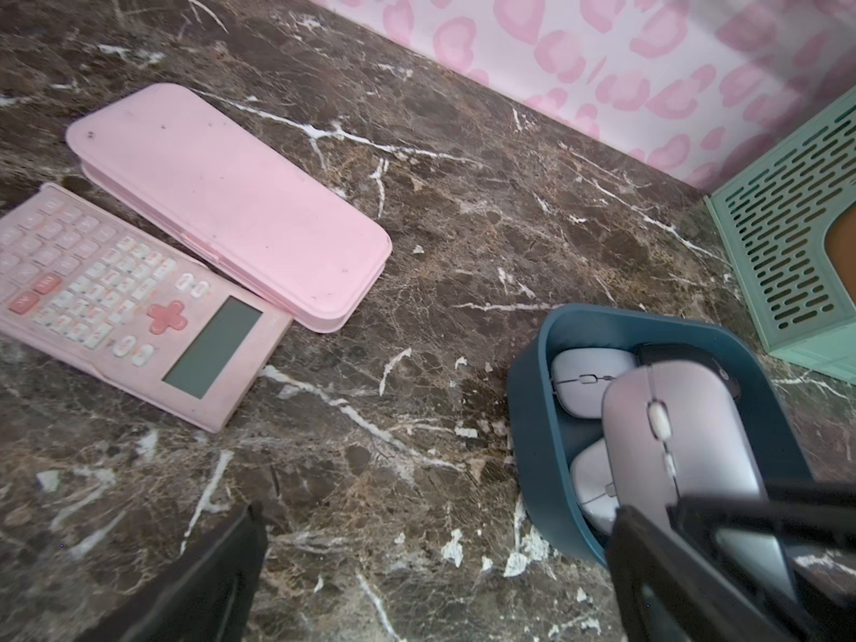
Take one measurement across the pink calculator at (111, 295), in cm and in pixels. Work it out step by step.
True size ≈ 8.3 cm
Edges: (77, 367), (142, 231)
Size in pixels = sqrt((142 - 77)^2 + (367 - 231)^2) = 151 px
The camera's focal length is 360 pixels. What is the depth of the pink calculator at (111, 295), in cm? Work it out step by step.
Distance from the camera = focal length * true size / size in pixels = 360 * 8.3 / 151 = 19.8 cm
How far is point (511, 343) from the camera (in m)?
0.314
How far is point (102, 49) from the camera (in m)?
0.290
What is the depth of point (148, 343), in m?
0.200
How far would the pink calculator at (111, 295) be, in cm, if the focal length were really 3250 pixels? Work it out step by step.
Distance from the camera = focal length * true size / size in pixels = 3250 * 8.3 / 151 = 178.6 cm
